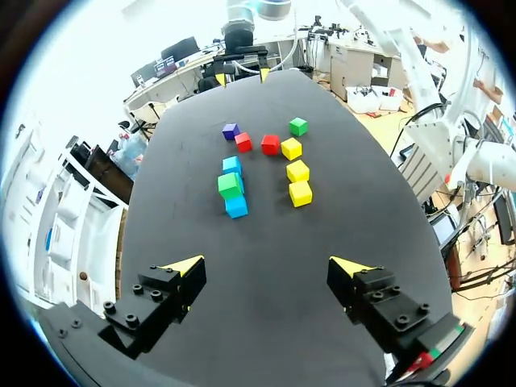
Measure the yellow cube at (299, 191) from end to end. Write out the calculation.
Physical span ≈ 3.7 cm
Edge pixels: (297, 182), (303, 204)
Span in the image = √((303 − 297)² + (204 − 182)²) = 23 px
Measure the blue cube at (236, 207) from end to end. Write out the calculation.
Physical span ≈ 3.5 cm
Edge pixels: (226, 210), (246, 205)
Span in the image = √((246 − 226)² + (210 − 205)²) = 21 px
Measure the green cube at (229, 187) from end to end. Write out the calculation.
Physical span ≈ 4.1 cm
Edge pixels: (225, 174), (232, 198)
Span in the image = √((232 − 225)² + (198 − 174)²) = 25 px
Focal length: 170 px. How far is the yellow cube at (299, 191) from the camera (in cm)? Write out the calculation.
Distance from the camera = focal length × physical span ÷ span in the image = 170 × 3.7 ÷ 23 = 27.3 cm
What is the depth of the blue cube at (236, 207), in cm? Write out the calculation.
Distance from the camera = focal length × physical span ÷ span in the image = 170 × 3.5 ÷ 21 = 28.3 cm
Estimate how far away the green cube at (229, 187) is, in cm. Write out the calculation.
Distance from the camera = focal length × physical span ÷ span in the image = 170 × 4.1 ÷ 25 = 27.9 cm
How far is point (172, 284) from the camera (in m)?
0.067
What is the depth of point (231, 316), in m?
0.210
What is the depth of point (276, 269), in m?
0.240
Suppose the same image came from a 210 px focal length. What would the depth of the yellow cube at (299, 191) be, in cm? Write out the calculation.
Distance from the camera = focal length × physical span ÷ span in the image = 210 × 3.7 ÷ 23 = 33.8 cm
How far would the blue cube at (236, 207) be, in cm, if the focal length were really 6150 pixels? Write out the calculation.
Distance from the camera = focal length × physical span ÷ span in the image = 6150 × 3.5 ÷ 21 = 1025.0 cm
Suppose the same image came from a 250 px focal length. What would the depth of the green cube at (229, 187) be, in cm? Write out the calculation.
Distance from the camera = focal length × physical span ÷ span in the image = 250 × 4.1 ÷ 25 = 41.0 cm
